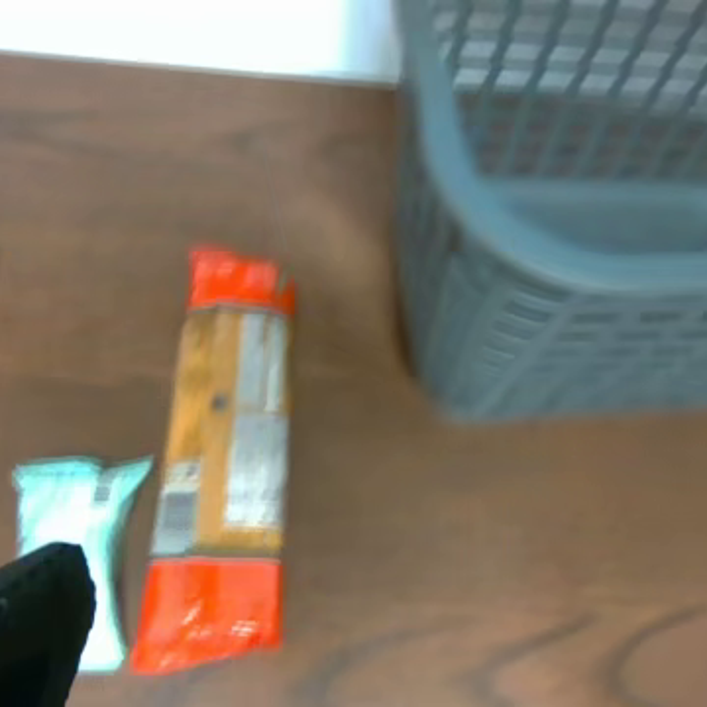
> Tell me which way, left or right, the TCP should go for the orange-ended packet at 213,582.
Left
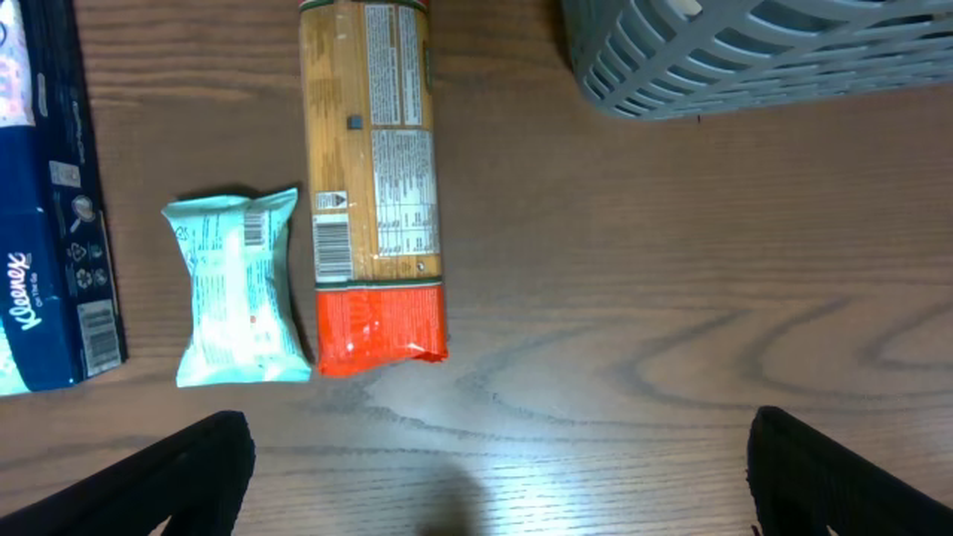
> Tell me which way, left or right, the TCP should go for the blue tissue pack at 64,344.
Left
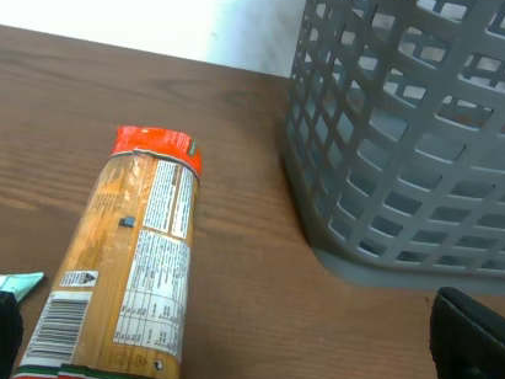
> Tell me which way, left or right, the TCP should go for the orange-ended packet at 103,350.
Left
